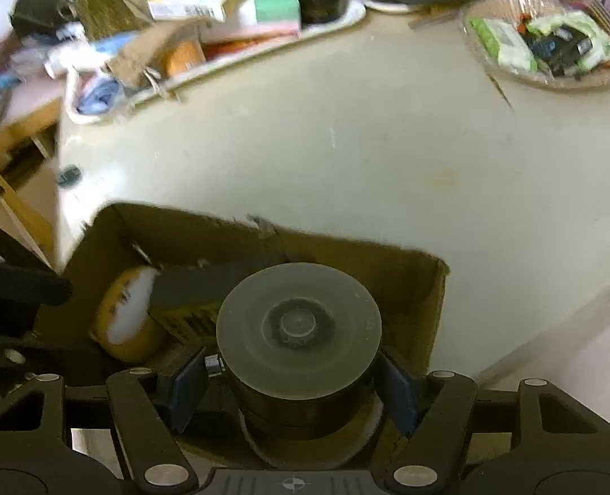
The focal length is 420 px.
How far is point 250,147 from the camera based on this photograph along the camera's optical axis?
15.89 inches

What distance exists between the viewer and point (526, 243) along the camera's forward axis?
30.5 cm

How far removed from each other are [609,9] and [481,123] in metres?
0.441

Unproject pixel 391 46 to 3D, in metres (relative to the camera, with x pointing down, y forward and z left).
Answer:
(-0.255, 0.486, -0.110)

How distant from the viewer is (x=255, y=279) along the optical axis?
0.477ft

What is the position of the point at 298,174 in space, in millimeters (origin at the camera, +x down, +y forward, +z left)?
(-65, 374, 5)

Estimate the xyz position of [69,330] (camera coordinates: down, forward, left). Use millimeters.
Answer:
(57, 257, 162)

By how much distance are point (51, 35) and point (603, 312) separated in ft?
3.227

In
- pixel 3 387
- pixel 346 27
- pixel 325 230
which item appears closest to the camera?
pixel 3 387

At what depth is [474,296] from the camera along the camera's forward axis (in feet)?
0.942

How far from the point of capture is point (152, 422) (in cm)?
7.2

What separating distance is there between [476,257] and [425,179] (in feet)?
0.286

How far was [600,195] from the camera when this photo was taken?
1.053ft

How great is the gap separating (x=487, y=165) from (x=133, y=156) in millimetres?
356

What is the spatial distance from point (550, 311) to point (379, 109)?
258mm

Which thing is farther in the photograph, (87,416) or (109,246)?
(109,246)

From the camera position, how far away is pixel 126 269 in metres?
0.305

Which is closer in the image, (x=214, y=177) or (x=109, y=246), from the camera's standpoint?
(x=109, y=246)

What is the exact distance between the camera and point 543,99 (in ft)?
1.314

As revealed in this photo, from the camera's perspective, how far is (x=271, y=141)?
404 millimetres

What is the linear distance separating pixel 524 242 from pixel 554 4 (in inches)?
17.80

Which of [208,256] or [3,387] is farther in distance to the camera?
[208,256]

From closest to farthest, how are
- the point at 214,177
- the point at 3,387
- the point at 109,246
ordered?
1. the point at 3,387
2. the point at 109,246
3. the point at 214,177
